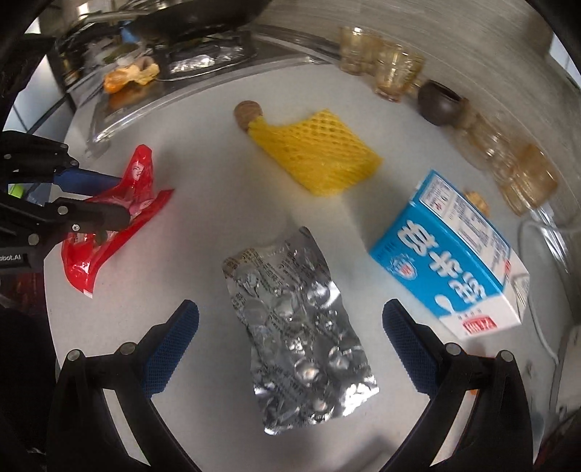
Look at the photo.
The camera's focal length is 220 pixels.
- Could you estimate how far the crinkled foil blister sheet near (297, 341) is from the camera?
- 12.4 cm
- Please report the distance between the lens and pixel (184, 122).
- 22.4 cm
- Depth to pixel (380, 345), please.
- 12.5 cm
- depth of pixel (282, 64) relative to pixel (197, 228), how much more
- 15.1 cm
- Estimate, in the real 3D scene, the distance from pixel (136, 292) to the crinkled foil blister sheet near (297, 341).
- 11.9 cm
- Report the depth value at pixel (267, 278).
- 14.3 cm
